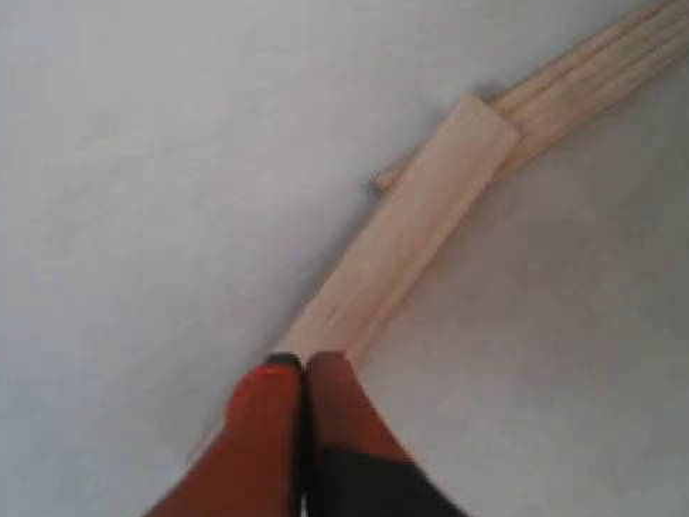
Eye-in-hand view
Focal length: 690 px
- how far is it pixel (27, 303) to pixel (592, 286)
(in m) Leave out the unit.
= 0.142
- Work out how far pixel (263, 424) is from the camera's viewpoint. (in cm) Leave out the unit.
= 9.1
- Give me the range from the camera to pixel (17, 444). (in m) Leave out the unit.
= 0.153
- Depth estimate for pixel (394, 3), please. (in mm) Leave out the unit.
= 189
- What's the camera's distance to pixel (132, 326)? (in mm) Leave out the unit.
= 162
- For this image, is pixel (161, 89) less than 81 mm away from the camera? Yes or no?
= No.
